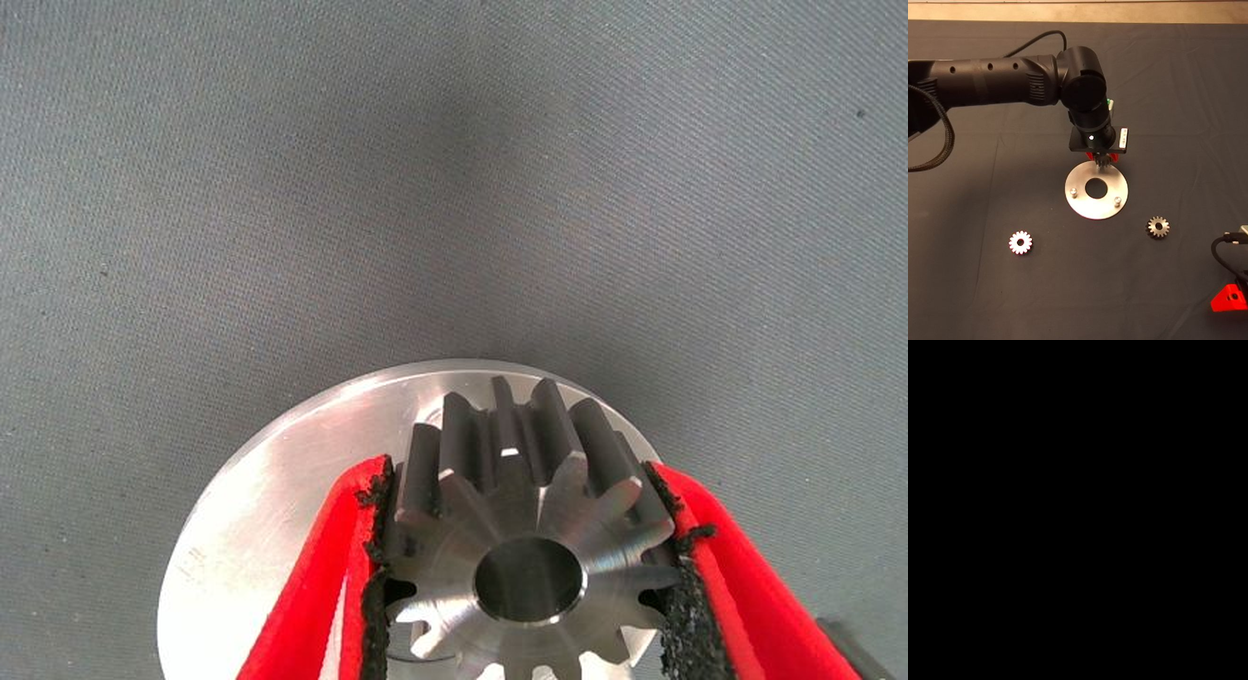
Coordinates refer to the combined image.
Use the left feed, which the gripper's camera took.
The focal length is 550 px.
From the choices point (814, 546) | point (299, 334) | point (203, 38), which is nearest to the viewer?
point (203, 38)

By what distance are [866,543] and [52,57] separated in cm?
23.7

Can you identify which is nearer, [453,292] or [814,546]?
[453,292]

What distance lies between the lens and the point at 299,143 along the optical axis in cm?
10.2

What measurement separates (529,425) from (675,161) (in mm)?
70

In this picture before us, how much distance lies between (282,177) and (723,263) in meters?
0.099

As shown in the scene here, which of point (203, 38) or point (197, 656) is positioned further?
point (197, 656)

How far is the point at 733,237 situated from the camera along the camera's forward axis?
0.416 feet

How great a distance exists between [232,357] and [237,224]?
0.027 m

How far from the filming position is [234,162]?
101 millimetres

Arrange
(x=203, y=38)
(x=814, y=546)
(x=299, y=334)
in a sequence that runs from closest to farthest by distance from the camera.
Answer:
(x=203, y=38)
(x=299, y=334)
(x=814, y=546)

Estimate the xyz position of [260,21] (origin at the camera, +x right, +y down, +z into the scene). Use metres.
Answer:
(-0.035, -0.056, 0.094)

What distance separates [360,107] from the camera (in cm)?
10.2

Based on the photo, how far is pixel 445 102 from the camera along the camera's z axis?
10.4cm

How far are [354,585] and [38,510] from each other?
0.292ft

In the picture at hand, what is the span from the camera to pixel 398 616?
0.076m

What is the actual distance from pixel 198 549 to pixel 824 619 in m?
0.187

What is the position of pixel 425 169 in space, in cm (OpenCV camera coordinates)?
(-0.7, -3.5, 10.8)

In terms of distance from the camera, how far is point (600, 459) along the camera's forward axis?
0.258 ft

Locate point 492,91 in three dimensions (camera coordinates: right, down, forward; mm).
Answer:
(5, -49, 105)

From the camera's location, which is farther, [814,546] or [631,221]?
[814,546]

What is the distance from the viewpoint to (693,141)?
4.61 inches

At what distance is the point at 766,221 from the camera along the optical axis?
127 millimetres
